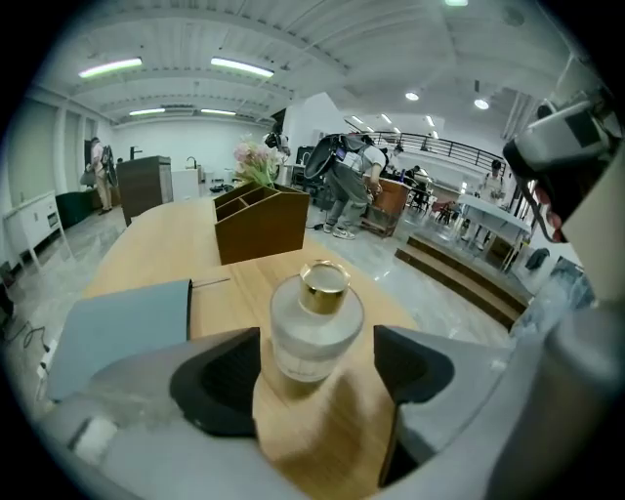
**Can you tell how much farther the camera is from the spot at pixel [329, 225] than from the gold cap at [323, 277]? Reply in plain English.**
156.7 centimetres, approximately.

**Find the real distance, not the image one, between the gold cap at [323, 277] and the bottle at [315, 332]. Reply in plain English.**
About 3.3 centimetres.

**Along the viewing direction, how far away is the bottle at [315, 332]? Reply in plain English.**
The camera is 7.9 centimetres from the bottle at [315, 332].

